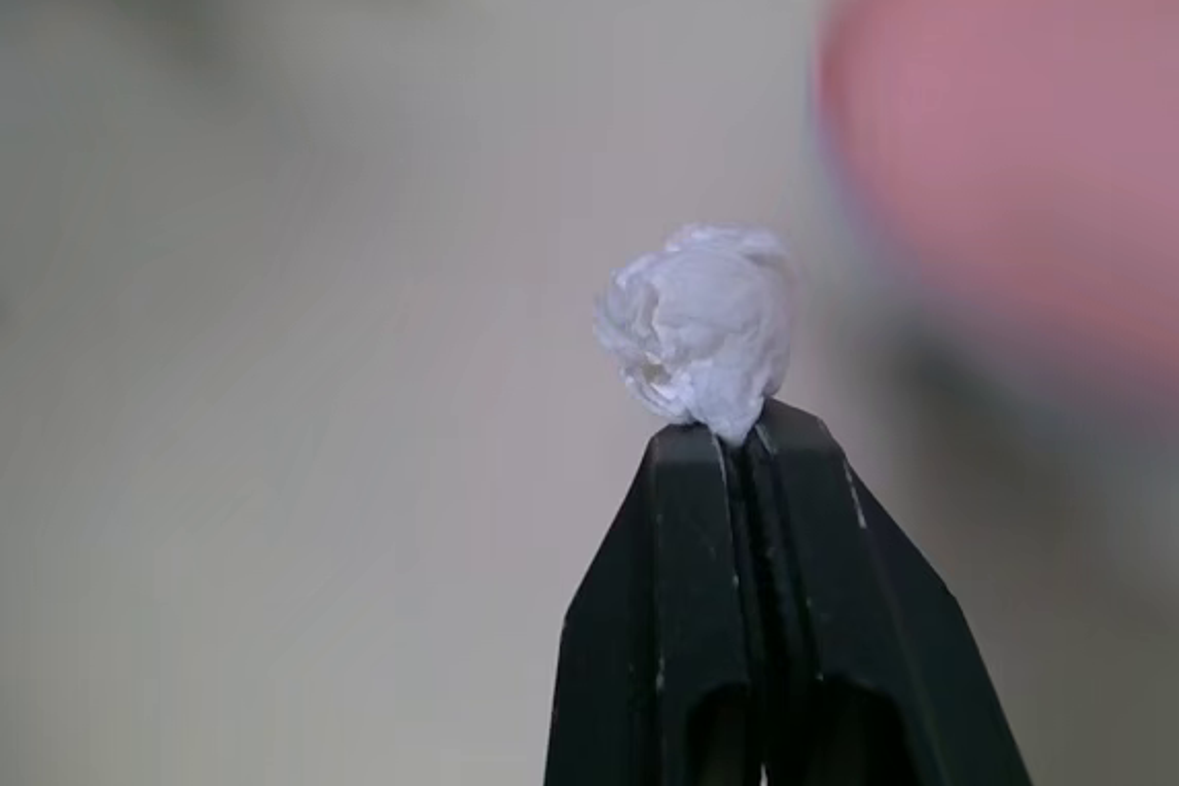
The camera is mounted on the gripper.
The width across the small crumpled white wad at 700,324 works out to 23 millimetres.
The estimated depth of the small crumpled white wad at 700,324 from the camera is 92 millimetres.
